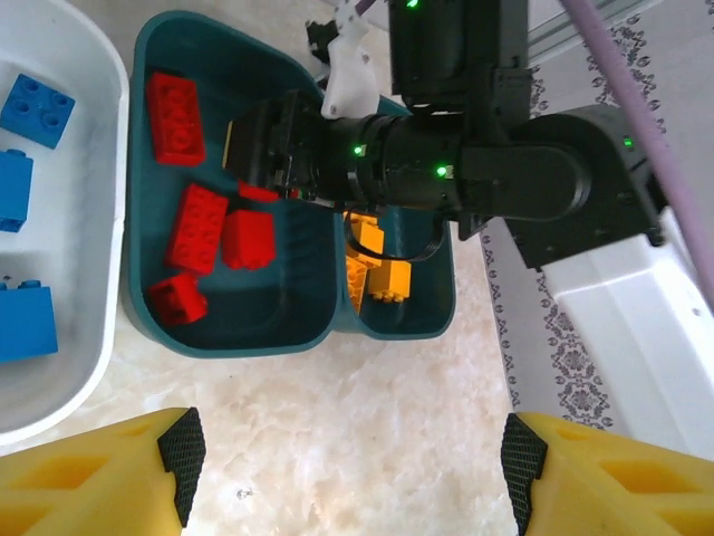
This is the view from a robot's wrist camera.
> How far do you reckon the white tub at column 79, row 189 is from the spot at column 150, row 116? No need to be exact.
82 millimeters
> Compute the depth of the spot at column 150, row 116 in camera coordinates. No need to be exact.
334 millimeters
> From this vantage point, how far off is the white tub at column 79, row 189? No need to be exact.
291 millimeters
> Is the spot at column 654, row 331 further back in the scene than the spot at column 25, row 376?
no
> From where this photo was taken, how far away is the spot at column 209, row 440? No need to be exact.
334 millimeters
> Tell me if the spot at column 190, row 39 is nearer to the camera than 490 millimeters.
yes
> Is the spot at column 591, row 318 or the spot at column 19, row 269 the nearer one?
the spot at column 591, row 318
